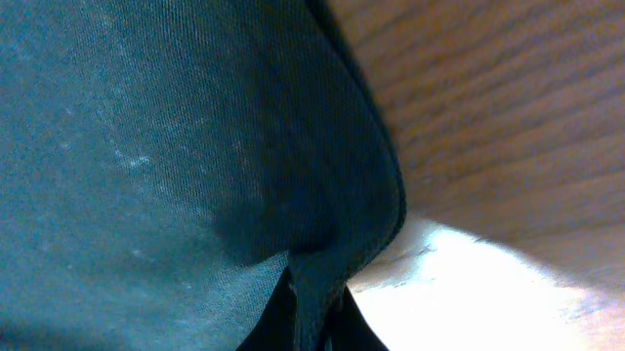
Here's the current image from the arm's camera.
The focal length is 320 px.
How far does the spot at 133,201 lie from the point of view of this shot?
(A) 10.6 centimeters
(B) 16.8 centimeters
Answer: A
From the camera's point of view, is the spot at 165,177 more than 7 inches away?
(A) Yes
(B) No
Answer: B
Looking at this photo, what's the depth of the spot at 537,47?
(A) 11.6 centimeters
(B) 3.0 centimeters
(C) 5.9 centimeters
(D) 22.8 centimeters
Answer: C
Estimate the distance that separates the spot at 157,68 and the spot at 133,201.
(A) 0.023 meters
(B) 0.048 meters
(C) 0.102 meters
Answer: B
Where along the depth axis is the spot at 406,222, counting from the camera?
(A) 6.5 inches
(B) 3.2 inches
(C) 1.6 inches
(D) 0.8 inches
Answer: B
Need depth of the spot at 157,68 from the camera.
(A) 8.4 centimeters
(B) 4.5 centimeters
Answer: A
